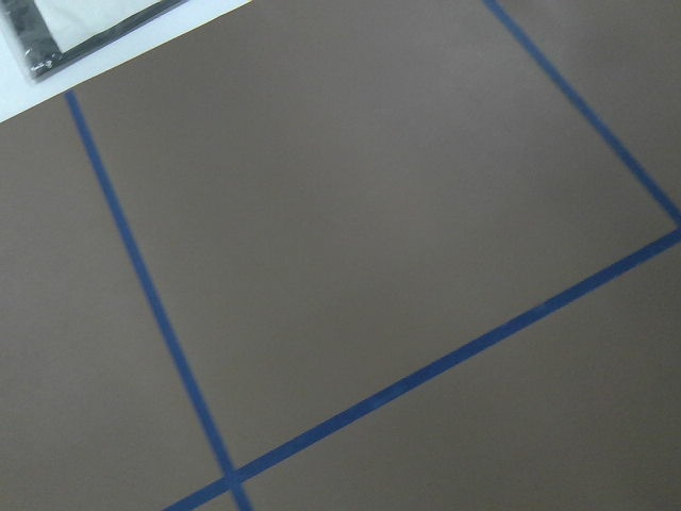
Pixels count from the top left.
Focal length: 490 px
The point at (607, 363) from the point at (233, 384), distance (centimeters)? 27.7 cm
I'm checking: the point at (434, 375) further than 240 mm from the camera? Yes
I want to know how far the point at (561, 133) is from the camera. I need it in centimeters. 41.7 cm
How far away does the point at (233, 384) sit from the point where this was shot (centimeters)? 38.1 cm
